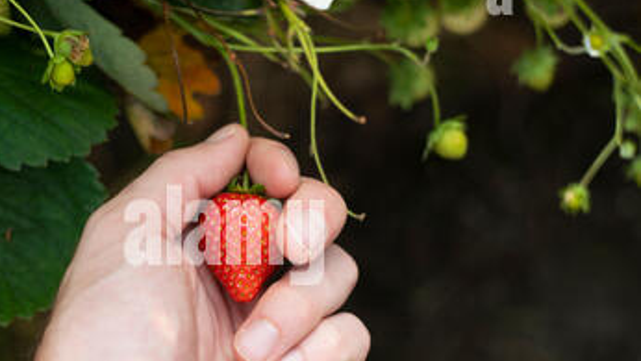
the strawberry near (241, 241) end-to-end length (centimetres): 4
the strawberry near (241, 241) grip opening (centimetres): 2
